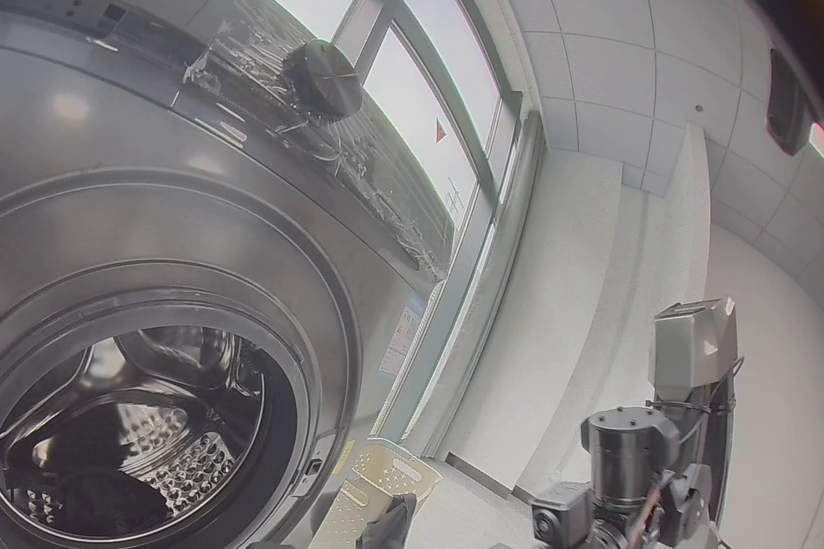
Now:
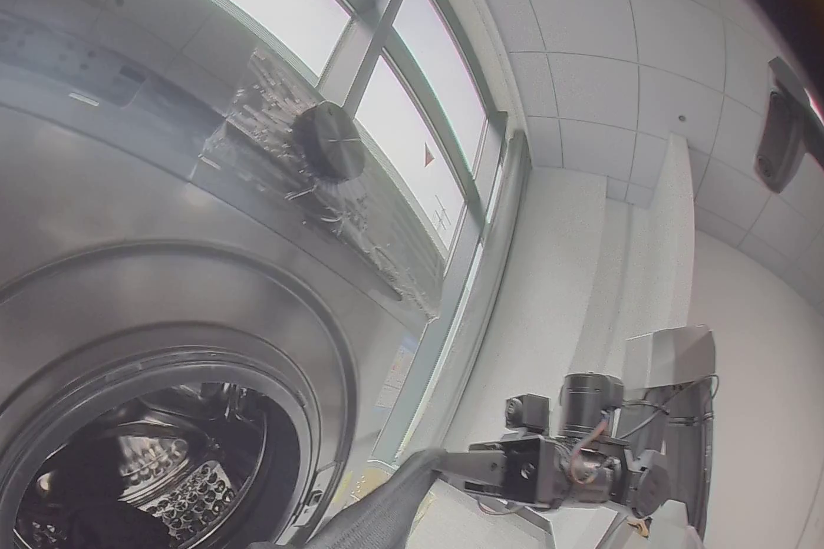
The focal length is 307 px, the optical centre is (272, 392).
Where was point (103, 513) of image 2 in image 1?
[99, 482]
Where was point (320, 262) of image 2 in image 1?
[316, 204]
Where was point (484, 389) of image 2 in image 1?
[494, 372]
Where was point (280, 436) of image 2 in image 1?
[278, 399]
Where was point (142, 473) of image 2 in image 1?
[142, 443]
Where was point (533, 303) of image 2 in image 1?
[546, 287]
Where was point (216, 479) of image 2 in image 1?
[215, 450]
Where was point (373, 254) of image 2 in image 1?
[374, 201]
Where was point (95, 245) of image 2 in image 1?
[72, 173]
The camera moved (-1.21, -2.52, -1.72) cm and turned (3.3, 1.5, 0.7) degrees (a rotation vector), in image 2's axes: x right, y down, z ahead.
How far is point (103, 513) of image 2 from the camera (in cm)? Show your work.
Same point in image 1: (99, 482)
Lens distortion: too large to triangulate
Depth by eye ≈ 43.9 cm
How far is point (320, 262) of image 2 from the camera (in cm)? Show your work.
Same point in image 1: (316, 204)
Lens distortion: too large to triangulate
Depth by eye ≈ 23.0 cm
